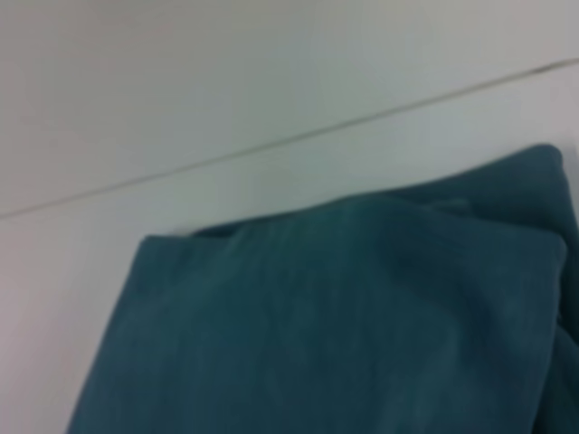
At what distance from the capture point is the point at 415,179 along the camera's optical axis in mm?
291

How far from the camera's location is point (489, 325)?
215mm

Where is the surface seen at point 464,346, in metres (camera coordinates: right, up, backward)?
(0.066, -0.049, -0.214)

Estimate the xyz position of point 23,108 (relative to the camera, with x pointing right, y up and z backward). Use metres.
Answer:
(-0.280, 0.115, -0.570)

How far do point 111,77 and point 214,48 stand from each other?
0.12 m

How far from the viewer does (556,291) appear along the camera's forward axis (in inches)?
8.33

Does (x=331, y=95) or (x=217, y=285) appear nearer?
(x=217, y=285)

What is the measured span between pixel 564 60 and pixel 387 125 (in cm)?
9.4

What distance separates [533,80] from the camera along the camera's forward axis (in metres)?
0.28

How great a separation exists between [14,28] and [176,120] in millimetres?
396

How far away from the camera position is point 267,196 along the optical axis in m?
0.34

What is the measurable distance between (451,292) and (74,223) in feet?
1.03

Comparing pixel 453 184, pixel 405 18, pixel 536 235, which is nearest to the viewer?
pixel 536 235

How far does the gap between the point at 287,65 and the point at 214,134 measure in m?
0.07

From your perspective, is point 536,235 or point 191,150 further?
point 191,150

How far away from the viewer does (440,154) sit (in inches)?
11.45

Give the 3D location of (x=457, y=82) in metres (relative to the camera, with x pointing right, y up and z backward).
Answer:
(0.090, 0.076, -0.306)

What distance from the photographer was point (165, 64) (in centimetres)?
47.0

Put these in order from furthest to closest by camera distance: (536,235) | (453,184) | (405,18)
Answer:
(405,18) > (453,184) > (536,235)

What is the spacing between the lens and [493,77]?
0.970 feet

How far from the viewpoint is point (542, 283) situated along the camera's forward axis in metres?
0.21

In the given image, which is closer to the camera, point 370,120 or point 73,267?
point 370,120

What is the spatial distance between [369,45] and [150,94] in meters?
0.20
